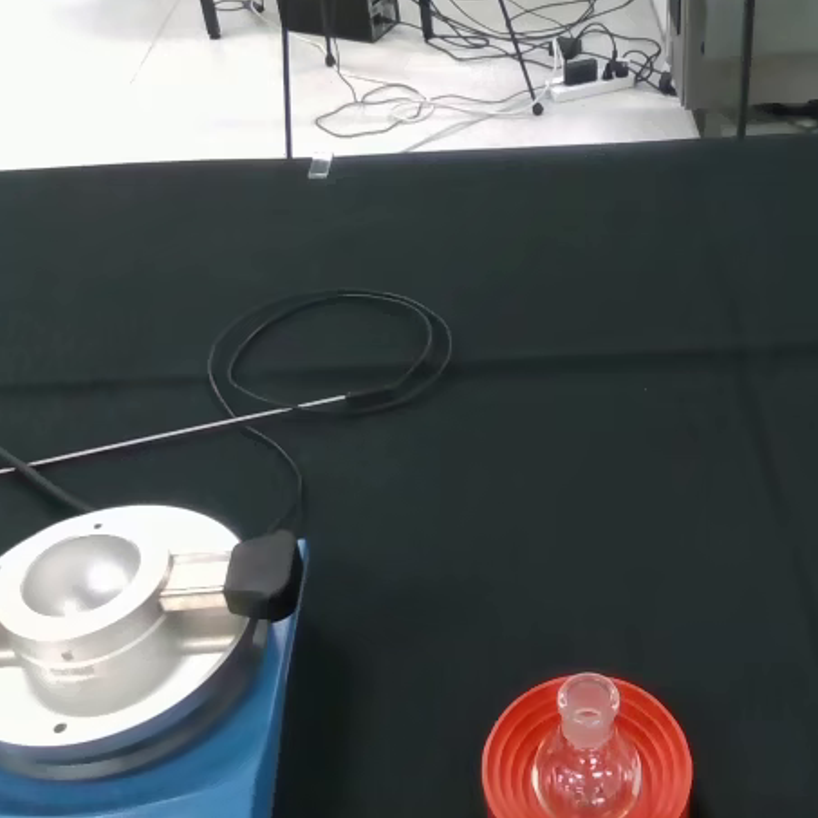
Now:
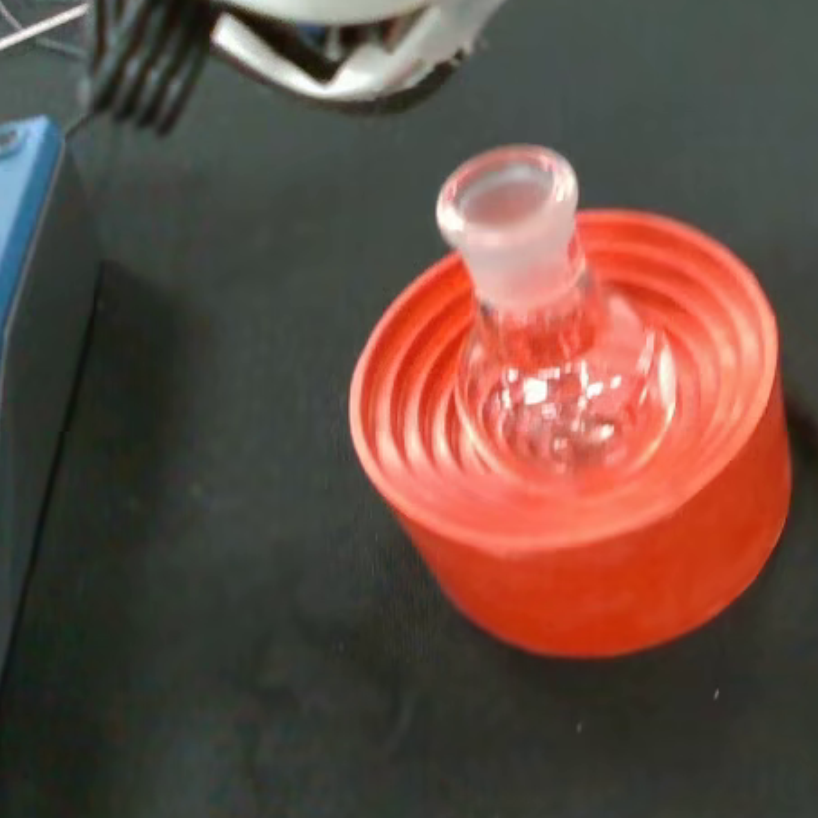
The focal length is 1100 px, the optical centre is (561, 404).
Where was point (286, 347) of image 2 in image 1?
[413, 696]
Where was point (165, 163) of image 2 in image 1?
[337, 548]
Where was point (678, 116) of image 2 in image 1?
[649, 593]
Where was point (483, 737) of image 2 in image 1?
out of view
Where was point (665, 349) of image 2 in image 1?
[638, 765]
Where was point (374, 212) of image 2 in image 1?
[468, 615]
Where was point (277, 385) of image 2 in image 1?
[407, 721]
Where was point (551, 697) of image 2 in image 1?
out of view
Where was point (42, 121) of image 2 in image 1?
[304, 543]
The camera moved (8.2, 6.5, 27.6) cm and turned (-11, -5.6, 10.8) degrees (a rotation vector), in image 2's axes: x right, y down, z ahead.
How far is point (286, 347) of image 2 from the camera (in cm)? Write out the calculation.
Match in image 1: (413, 696)
Lens distortion: small
With the camera's turn undone = (413, 696) rotated by (11, 5.6, -10.8) degrees = (560, 490)
Parallax in x = 560 - 286 = 274 px
Pixels from centre = 560 - 561 = -1 px
Depth = (focal length * move right - pixels from centre * move ahead) / parallax = (1100 * 8.2 - (-1) * 27.6) / 274 = (9020 - (-27.6)) / 274 = 9047.6 / 274 = 33.0 cm
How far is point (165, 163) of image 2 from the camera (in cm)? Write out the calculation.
Match in image 1: (337, 548)
Lens distortion: small
With the camera's turn undone = (337, 548) rotated by (11, 5.6, -10.8) degrees = (459, 365)
Parallax in x = 459 - 165 = 294 px
Pixels from centre = 459 - 561 = -102 px
Depth = (focal length * move right - pixels from centre * move ahead) / parallax = (1100 * 8.2 - (-102) * 27.6) / 294 = (9020 - (-2815.2)) / 294 = 11835.2 / 294 = 40.3 cm
